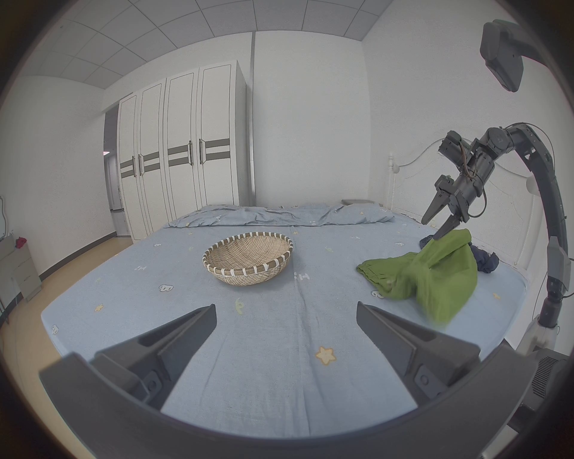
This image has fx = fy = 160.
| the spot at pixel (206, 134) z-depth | 47.2 in. |
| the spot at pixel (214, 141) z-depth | 48.4 in. |
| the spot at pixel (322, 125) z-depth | 66.3 in. |
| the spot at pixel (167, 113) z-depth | 42.5 in. |
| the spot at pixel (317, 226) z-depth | 36.3 in. |
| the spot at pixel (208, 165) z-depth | 51.0 in. |
